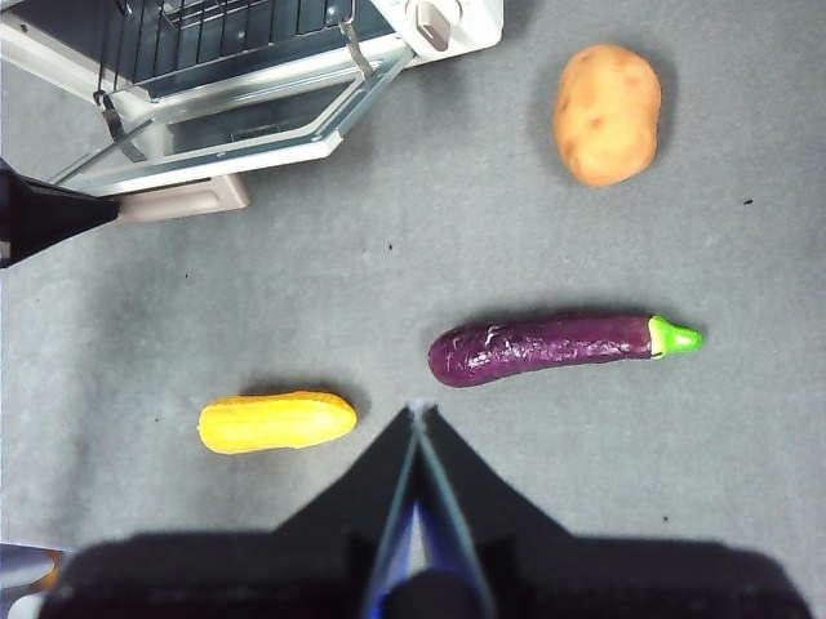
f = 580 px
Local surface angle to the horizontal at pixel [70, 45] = 86°
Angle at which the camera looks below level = 63°
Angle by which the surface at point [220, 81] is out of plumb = 13°
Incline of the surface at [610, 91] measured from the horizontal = 6°
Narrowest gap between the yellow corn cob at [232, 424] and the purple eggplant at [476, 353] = 7.8 cm
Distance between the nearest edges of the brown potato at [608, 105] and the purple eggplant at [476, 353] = 8.2 cm
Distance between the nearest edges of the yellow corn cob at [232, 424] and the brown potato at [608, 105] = 22.8 cm
